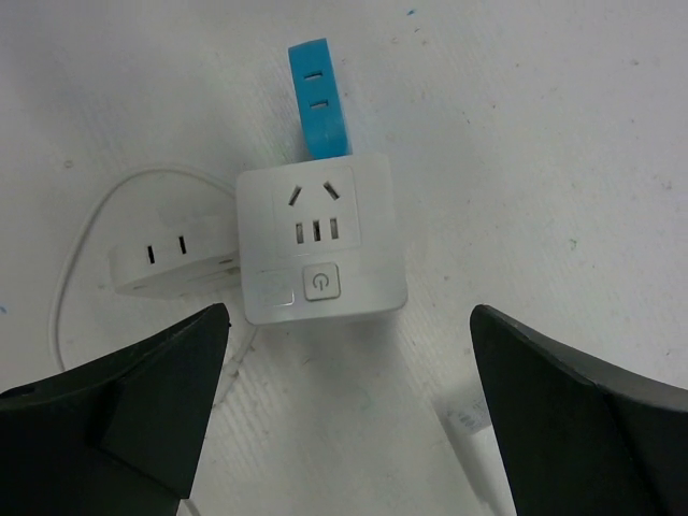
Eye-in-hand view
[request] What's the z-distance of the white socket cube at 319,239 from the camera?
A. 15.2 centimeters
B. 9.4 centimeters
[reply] A. 15.2 centimeters
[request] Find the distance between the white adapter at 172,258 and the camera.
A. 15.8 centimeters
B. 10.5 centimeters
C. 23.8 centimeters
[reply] A. 15.8 centimeters
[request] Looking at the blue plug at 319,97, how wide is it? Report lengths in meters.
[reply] 0.016 meters.
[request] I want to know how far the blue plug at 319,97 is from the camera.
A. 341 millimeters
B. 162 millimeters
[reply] B. 162 millimeters
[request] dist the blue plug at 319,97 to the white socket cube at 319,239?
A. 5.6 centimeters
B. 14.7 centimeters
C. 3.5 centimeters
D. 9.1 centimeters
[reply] A. 5.6 centimeters
